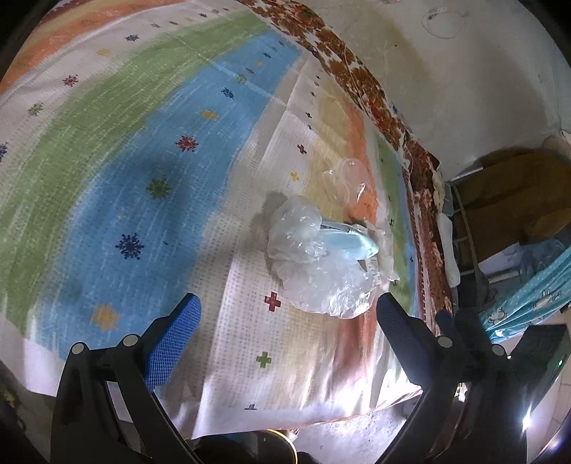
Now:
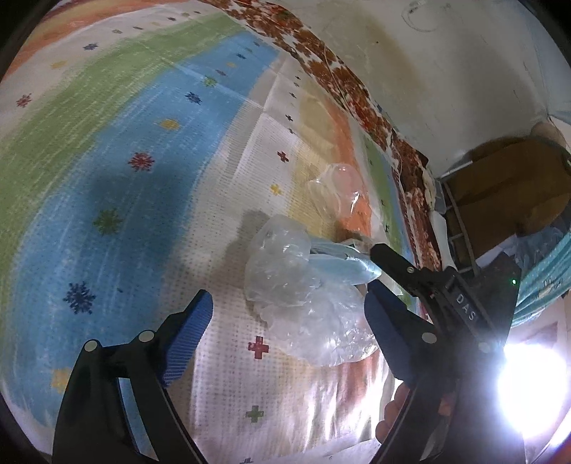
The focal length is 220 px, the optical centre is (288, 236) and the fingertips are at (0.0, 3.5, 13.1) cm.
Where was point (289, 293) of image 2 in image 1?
[302, 251]
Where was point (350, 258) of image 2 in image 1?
[351, 232]
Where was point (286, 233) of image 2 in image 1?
[302, 208]
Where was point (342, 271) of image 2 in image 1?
[345, 244]
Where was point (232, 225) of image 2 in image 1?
[258, 201]
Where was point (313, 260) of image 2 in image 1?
[323, 233]
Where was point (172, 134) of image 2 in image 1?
[212, 123]
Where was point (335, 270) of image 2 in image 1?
[340, 244]
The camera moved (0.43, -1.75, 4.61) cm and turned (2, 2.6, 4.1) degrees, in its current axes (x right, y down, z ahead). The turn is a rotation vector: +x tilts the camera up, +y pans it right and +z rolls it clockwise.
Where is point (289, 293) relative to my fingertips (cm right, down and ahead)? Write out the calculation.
Same point in image 1: (302, 251)
Lens distortion: small
With the camera's turn undone = (302, 251) rotated by (-2, -2.6, -4.1) degrees = (293, 258)
Parallax in y = 258 - 293 = -35 px
Pixels from centre = 258 - 236 = 22 px
Depth = (focal length * move down - pixels from centre * move ahead) / parallax = (220 * (-1.75) - 22 * 4.61) / (-35) = (-385 - 101.42) / (-35) = -486.42 / (-35) = 13.9 cm
Right of the camera = (x - centre x) * depth / focal length = (289 - 288) * 13.9 / 220 = 0.1 cm
Down from the camera = (y - centre y) * depth / focal length = (293 - 236) * 13.9 / 220 = 3.6 cm
Offset = (right, down, depth) - fingertips = (0.1, 3.6, 13.9) - (0.0, 3.5, 13.1) = (0.1, 0.1, 0.8) cm
Between the fingers? maybe
